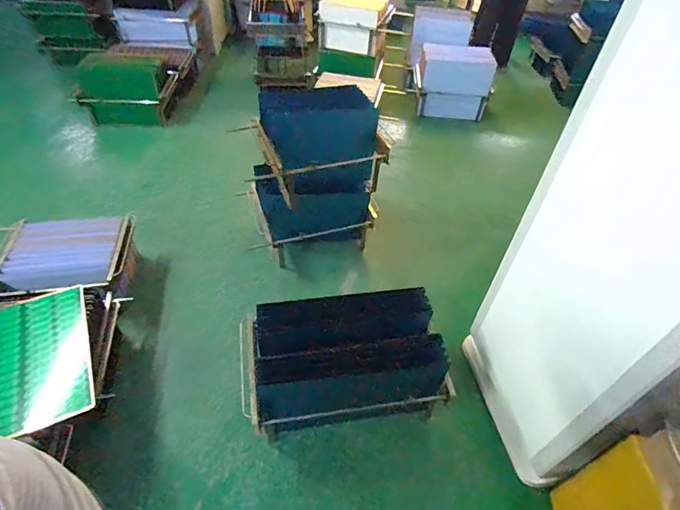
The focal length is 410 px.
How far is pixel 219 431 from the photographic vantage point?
56.71 inches

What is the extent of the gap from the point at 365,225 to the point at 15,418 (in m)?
1.497

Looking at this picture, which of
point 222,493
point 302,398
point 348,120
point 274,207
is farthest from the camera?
point 274,207

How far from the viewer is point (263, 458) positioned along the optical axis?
1.370 m

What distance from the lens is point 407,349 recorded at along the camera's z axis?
146.9cm

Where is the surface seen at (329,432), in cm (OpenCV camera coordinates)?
(-3.5, 61.1, 142.0)

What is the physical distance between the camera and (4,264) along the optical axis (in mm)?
1528

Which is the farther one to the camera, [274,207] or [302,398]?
[274,207]

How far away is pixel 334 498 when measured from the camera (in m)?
1.306

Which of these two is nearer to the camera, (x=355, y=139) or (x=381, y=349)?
(x=381, y=349)

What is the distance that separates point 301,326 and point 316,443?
0.400 metres

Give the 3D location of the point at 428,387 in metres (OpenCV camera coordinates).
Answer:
(0.307, 0.459, 1.428)

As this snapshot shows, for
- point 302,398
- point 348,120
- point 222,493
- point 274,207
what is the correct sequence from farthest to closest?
point 274,207, point 348,120, point 302,398, point 222,493

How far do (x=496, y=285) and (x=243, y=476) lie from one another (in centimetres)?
107.6

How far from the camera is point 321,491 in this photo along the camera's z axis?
131.9 centimetres

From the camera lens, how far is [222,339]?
1.714m

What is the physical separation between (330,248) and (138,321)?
932 millimetres

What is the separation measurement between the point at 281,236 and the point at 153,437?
1019 millimetres

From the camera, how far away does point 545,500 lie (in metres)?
1.364

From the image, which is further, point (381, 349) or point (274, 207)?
point (274, 207)

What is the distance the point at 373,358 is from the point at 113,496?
91.0cm

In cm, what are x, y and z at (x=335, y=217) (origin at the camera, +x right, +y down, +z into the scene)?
(-2.3, -18.5, 203.4)

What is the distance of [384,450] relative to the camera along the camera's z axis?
4.588 feet
